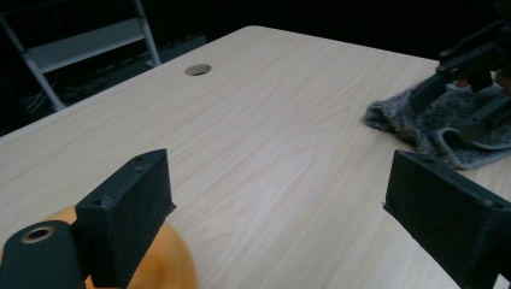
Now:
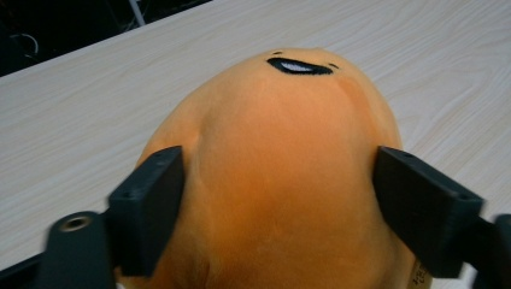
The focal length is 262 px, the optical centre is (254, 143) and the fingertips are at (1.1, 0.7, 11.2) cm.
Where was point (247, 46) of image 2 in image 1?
[122, 144]
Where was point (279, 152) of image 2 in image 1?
out of view
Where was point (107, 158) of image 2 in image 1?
out of view
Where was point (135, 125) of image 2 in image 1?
out of view
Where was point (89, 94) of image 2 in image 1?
out of view
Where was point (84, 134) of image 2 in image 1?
out of view
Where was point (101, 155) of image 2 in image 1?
out of view
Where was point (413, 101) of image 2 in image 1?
[258, 187]
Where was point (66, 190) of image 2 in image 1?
out of view
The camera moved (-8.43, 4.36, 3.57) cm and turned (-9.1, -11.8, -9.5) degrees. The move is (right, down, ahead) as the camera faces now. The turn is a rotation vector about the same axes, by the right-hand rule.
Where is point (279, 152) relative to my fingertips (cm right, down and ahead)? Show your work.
Match in image 1: out of view, so can't triangulate
Estimated depth ≈ 8.6 cm
Right of the camera = (x − centre x) × depth / focal length = (279 − 254) × 8.6 / 262 = 0.8 cm
Down from the camera = (y − centre y) × depth / focal length = (152 − 143) × 8.6 / 262 = 0.3 cm
From the fingertips = (right, down, depth) − fingertips = (0.8, 0.3, 8.6) − (1.1, 0.7, 11.2) = (-0.3, -0.4, -2.6) cm
Between the fingers? maybe
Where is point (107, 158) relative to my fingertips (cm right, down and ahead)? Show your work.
Match in image 1: out of view, so can't triangulate
Estimated depth ≈ 22.2 cm
Right of the camera = (x − centre x) × depth / focal length = (107 − 254) × 22.2 / 262 = -12.5 cm
Down from the camera = (y − centre y) × depth / focal length = (158 − 143) × 22.2 / 262 = 1.3 cm
From the fingertips = (right, down, depth) − fingertips = (-12.5, 1.3, 22.2) − (1.1, 0.7, 11.2) = (-13.6, 0.6, 11.0) cm
Between the fingers? no
